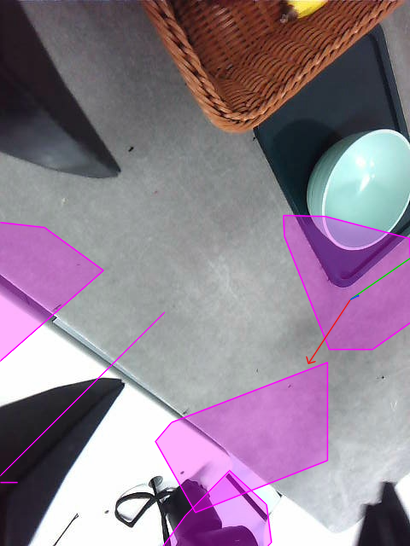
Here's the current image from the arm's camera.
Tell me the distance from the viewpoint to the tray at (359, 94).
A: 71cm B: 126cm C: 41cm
C
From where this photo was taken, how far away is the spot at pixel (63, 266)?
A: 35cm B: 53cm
A
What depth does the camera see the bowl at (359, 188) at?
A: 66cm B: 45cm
B
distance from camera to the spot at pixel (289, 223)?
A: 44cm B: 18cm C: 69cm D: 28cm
A
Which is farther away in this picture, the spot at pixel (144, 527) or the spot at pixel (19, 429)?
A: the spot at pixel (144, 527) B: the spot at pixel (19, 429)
A
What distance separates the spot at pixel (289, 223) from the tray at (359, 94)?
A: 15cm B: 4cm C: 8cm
A
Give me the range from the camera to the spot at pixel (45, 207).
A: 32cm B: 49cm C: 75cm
A
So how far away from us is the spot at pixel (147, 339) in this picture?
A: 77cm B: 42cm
B
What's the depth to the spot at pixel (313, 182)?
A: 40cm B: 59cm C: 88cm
A
